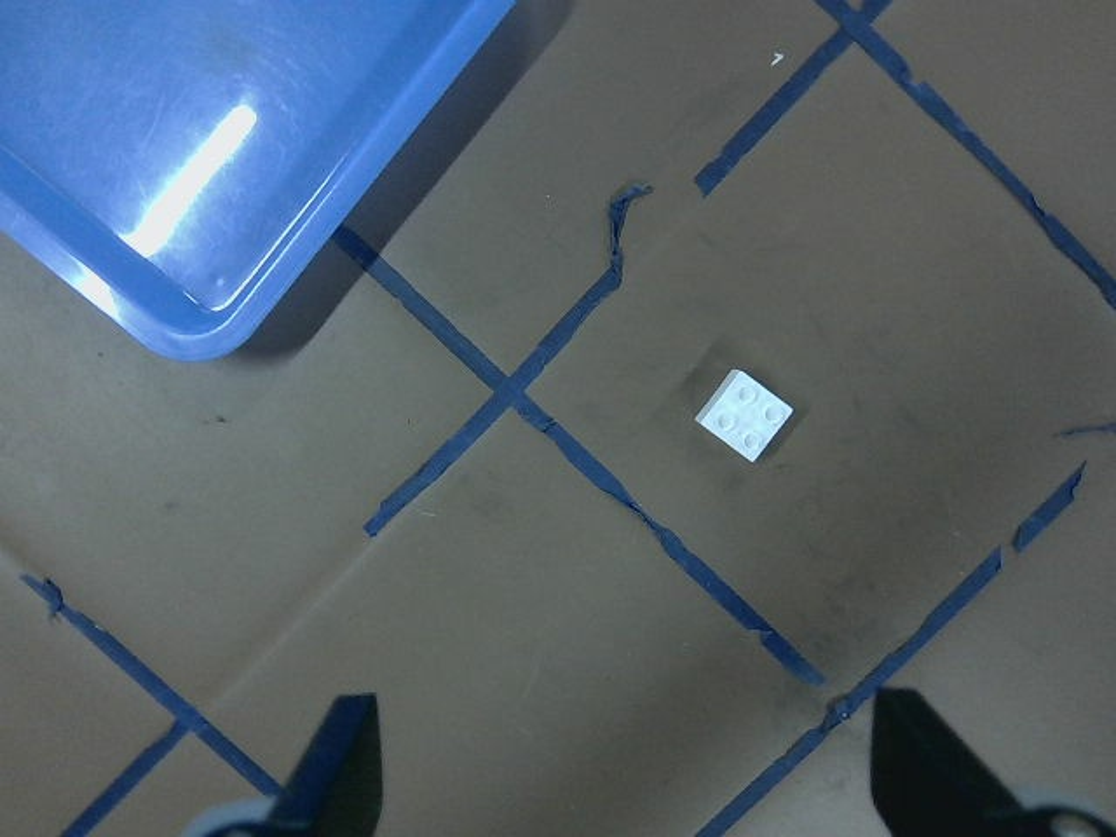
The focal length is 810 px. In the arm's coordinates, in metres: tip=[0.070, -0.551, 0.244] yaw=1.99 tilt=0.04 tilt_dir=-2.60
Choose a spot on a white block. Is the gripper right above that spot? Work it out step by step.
White block: at (745, 414)
Spot straight below the gripper: (590, 508)
Offset right in the image ≈ 0.073 m
Offset up in the image ≈ 0.048 m
Image right, in the arm's axes = (cos(yaw), sin(yaw)) = (cos(1.99), sin(1.99)) = (-0.407, 0.913)
Image up, in the arm's axes = (-sin(yaw), cos(yaw)) = (-0.913, -0.407)
Move = offset right × image right + offset up × image up = 0.073 × (-0.407, 0.913) + 0.048 × (-0.913, -0.407) = (-0.074, 0.047) m
Target = tip + move = (0.070, -0.551) + (-0.074, 0.047) = (-0.004, -0.504) m
Distance to move = √((-0.074)² + 0.047²) = 0.088 m
Lined up (within 0.02 m)? 0.088 ≥ 0.02, so no
